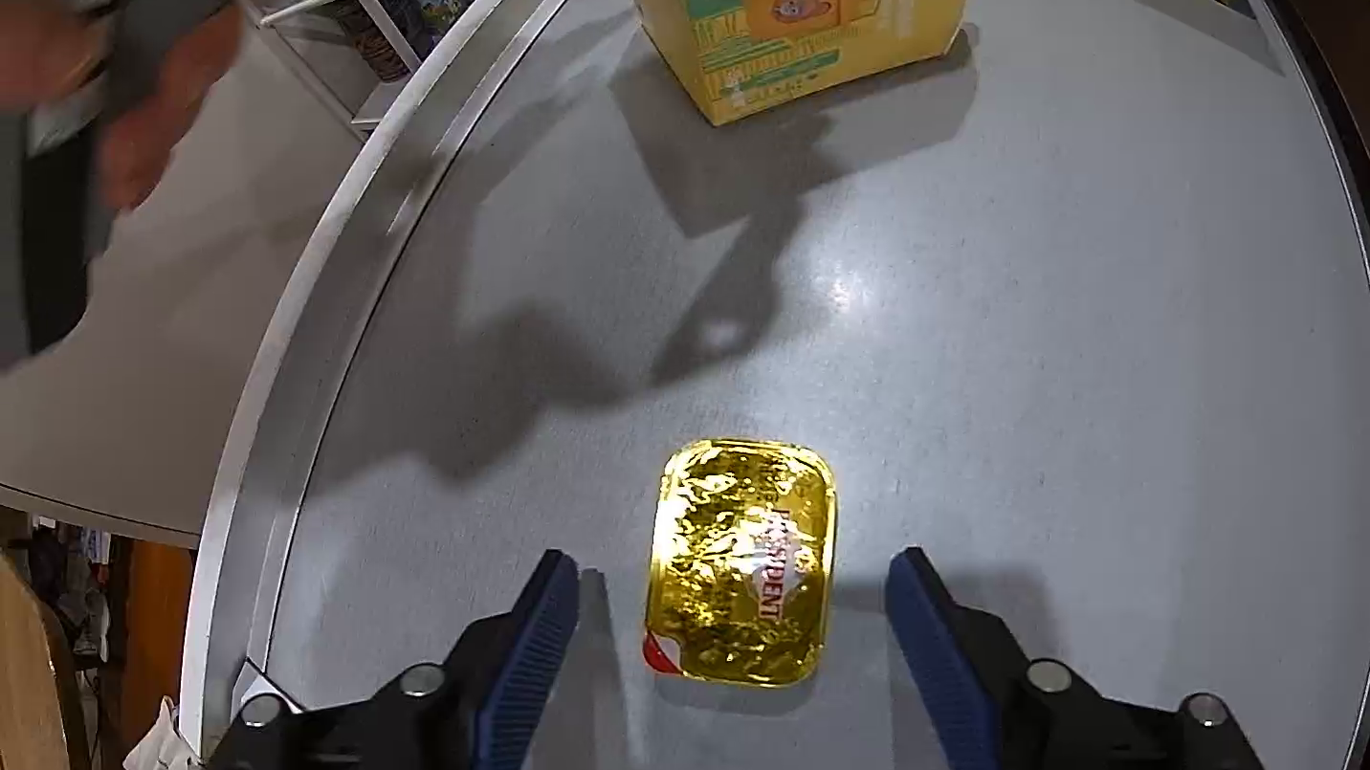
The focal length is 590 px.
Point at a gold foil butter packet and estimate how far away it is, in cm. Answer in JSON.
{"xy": [739, 561], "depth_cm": 11.2}
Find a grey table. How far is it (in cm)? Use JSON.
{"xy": [1099, 349], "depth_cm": 13.1}
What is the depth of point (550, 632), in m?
0.100
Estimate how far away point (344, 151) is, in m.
0.547
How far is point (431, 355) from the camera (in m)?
0.155
